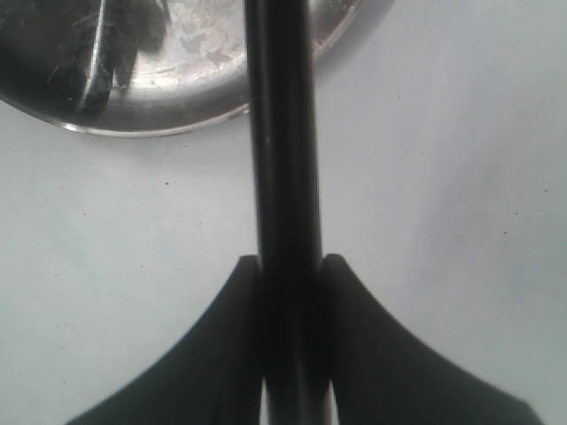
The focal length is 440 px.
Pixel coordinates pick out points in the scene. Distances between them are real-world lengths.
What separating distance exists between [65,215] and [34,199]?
0.79 inches

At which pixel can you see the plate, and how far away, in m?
(178,88), 0.224 m

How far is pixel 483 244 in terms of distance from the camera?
0.218m

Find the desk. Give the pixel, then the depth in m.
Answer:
[443, 222], 0.220 m

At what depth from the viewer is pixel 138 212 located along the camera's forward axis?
0.244 m

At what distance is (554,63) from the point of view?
0.665ft

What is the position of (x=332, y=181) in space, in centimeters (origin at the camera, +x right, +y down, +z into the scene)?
(2.6, -0.5, 22.5)

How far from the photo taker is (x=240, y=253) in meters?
0.238

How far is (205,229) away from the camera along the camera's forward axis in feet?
0.784

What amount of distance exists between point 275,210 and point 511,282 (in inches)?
6.59

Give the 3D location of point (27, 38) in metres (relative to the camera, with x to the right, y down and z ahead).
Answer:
(-0.130, -0.078, 0.224)

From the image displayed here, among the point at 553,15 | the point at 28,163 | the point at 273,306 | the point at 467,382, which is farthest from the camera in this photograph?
the point at 28,163

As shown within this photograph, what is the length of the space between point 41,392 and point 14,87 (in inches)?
7.21

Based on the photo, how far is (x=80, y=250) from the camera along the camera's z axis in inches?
9.95

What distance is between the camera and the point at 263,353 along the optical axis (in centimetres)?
7.6

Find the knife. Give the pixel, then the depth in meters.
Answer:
(283, 133), 0.102 meters

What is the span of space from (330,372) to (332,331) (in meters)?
0.013

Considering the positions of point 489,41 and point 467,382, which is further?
point 489,41

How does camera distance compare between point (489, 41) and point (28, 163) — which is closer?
point (489, 41)

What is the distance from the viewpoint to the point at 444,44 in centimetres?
20.9
